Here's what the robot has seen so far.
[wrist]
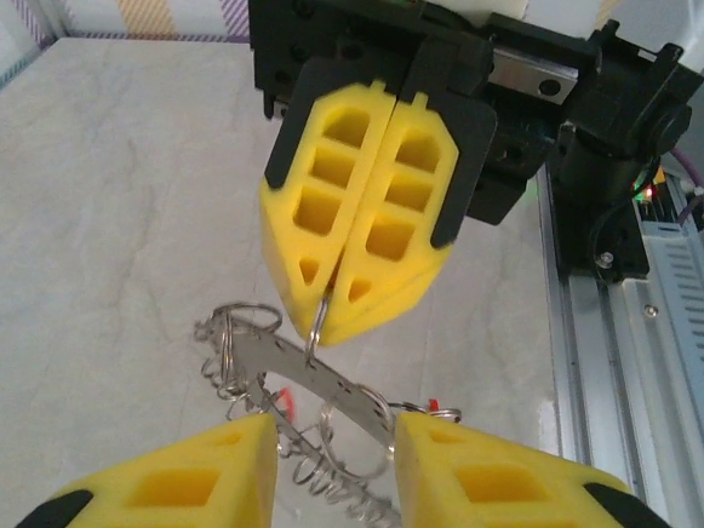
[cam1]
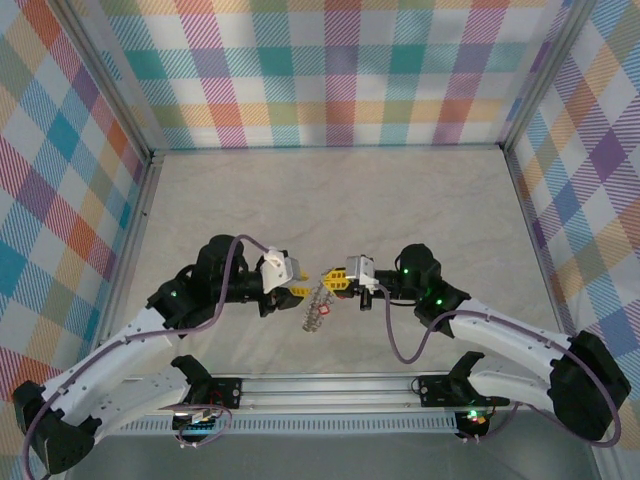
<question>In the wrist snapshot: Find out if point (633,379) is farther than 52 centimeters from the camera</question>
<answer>no</answer>
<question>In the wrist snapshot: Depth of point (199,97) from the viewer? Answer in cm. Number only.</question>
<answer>59.9</answer>
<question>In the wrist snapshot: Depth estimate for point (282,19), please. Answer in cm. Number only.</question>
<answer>13.3</answer>
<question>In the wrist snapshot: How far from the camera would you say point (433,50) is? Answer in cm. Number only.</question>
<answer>12.2</answer>
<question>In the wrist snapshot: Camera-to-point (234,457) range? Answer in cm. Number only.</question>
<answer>7.2</answer>
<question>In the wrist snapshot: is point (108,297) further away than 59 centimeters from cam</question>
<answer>no</answer>
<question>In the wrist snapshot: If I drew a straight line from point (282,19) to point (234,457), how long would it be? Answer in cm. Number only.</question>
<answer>11.6</answer>
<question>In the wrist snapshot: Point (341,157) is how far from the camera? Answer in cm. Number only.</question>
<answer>11.7</answer>
